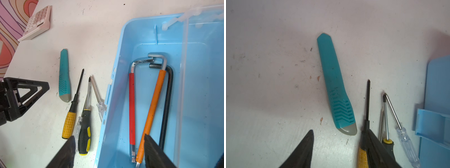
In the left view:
- How far ahead of the fingertips is the light-blue case near (127, 25), measured along the gripper's pointing direction? Use a full sentence.
- The approach-axis offset between the TCP and the light-blue case near (127, 25) is 16.8 cm.
- Estimate how much forward motion is left before the fingertips draw even with the teal cutter near (64, 76). Use a full sentence.
- Moving straight along its axis, the tool tip reaches the level of the teal cutter near (64, 76) after 23.0 cm.
- In the wrist-mounted camera's frame, is an up or a down shift needed to point at the light-blue case near (127, 25)? Use a full sentence.
- Aiming the end effector at the light-blue case near (127, 25) requires, in the camera image, a move up.
- With respect to the gripper, is the teal cutter near (64, 76) located on the left or on the right? Use a full sentence.
- To reach the teal cutter near (64, 76), the hand has to go left.
- How far to the side of the end effector does the light-blue case near (127, 25) lie? Use a full sentence.
- With respect to the gripper tips, the lateral displacement of the light-blue case near (127, 25) is 4.0 cm to the right.
